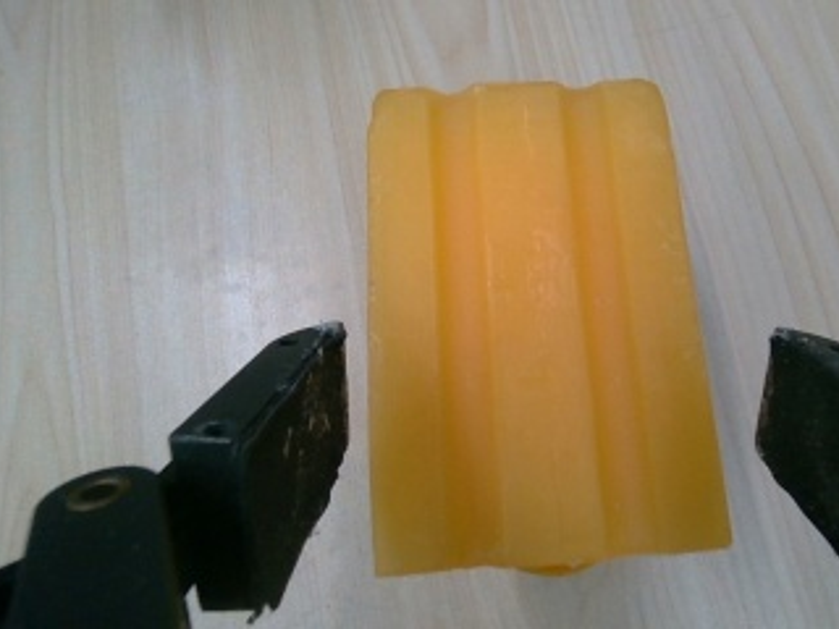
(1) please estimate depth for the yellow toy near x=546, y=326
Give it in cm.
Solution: 12.0 cm
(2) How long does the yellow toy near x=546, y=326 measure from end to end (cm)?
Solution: 10.8 cm
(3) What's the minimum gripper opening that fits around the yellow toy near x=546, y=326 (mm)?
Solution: 71 mm
